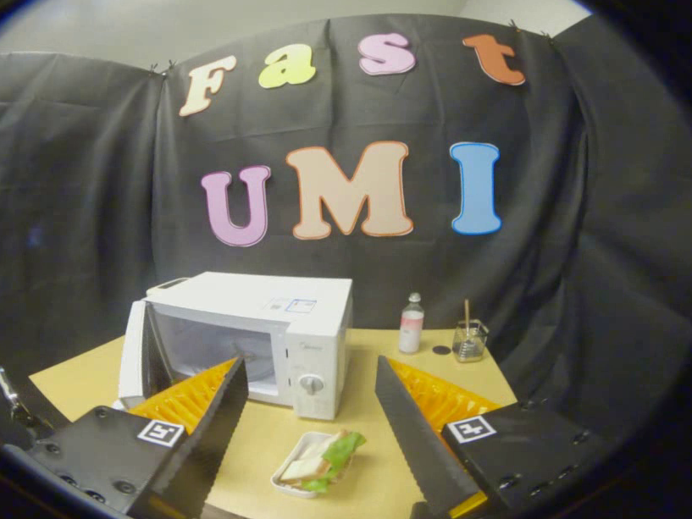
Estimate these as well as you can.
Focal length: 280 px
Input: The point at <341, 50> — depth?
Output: 0.670 m.
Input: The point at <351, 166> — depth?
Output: 0.761 m.
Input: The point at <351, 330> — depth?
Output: 0.880 m.
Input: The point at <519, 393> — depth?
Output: 0.821 m.
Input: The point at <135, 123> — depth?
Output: 0.756 m.
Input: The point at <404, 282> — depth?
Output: 0.818 m.
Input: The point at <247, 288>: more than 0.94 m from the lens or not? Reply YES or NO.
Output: NO
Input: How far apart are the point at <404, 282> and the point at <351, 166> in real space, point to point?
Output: approx 0.424 m
